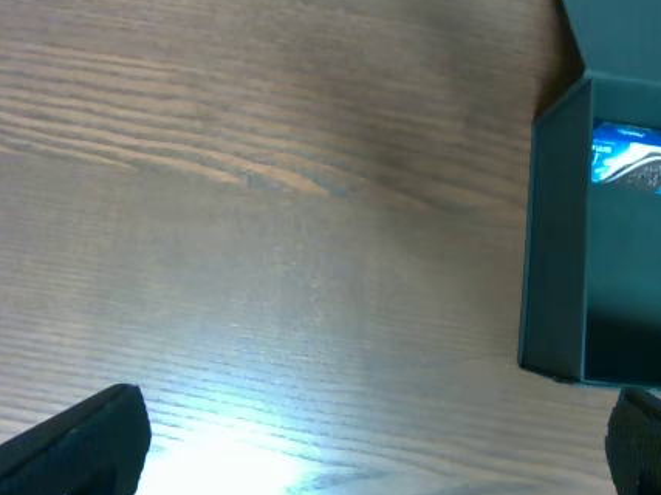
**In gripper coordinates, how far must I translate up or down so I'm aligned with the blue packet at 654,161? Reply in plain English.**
The TCP, moving up or down in the end effector's frame to center on the blue packet at 654,161, needs to go 2.9 cm down.

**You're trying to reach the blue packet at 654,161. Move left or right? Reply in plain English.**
Horizontally, the blue packet at 654,161 is offset from the gripper to the right.

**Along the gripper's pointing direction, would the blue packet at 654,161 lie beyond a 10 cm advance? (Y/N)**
Y

